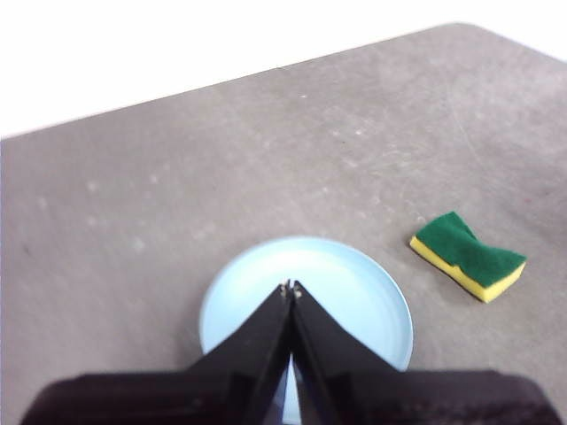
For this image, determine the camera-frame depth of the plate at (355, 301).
428mm
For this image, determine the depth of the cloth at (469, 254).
443mm
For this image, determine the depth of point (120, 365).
381mm
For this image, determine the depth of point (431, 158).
631mm
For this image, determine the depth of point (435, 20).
1038mm
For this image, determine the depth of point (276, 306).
108mm
